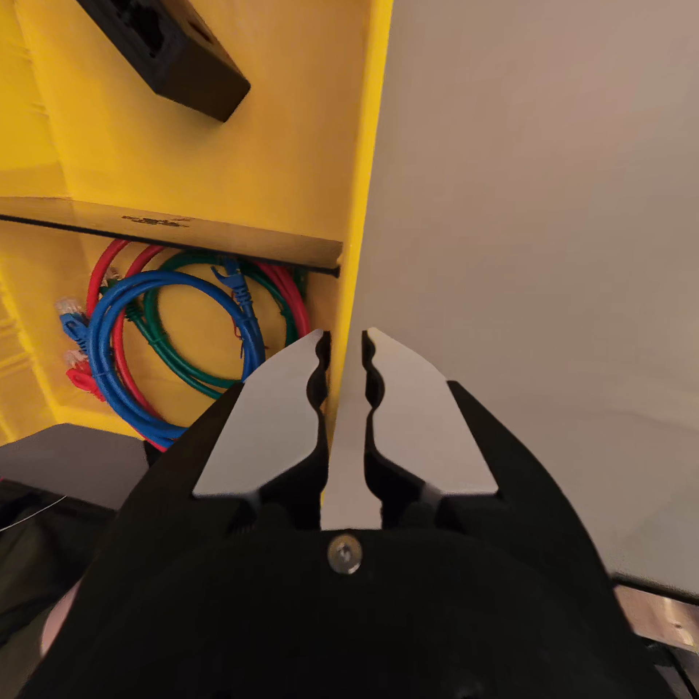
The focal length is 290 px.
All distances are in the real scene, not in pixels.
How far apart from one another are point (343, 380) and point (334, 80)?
17.7 cm

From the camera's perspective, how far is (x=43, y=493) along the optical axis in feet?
1.426

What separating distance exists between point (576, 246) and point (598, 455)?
158mm

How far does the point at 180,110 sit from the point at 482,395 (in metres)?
0.256

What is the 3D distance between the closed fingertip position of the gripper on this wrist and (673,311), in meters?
0.192

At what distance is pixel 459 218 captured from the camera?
16.7 cm

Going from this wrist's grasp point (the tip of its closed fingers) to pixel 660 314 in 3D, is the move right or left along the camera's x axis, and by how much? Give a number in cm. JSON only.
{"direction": "right", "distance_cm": 18.4}

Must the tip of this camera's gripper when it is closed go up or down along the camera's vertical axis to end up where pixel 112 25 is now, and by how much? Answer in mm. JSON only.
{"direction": "up", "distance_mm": 110}

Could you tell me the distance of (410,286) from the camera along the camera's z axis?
0.616ft

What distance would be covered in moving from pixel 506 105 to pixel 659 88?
0.212 ft

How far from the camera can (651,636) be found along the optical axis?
13.48 inches

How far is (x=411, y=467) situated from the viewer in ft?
0.226

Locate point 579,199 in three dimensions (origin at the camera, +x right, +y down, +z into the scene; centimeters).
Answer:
(12.2, -7.9, 15.5)

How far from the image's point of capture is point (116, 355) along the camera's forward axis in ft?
0.652

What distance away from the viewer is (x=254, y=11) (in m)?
0.139

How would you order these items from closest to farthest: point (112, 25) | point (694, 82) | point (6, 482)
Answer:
point (112, 25) → point (694, 82) → point (6, 482)

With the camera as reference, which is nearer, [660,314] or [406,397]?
[406,397]

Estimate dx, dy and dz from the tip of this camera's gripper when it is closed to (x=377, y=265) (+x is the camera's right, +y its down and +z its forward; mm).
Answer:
(19, -46, 41)

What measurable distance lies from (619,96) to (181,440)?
0.228 metres

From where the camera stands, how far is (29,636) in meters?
0.303

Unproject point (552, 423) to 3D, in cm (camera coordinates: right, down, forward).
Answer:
(14.8, 5.4, 21.4)

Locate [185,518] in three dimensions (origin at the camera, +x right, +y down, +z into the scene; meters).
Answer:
(-0.033, 0.034, 0.059)

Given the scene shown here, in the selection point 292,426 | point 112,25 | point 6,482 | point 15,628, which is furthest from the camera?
point 6,482

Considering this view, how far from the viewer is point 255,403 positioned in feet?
0.286

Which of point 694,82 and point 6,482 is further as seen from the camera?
point 6,482

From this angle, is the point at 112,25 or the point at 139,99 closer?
the point at 112,25

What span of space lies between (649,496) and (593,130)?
26.2 cm
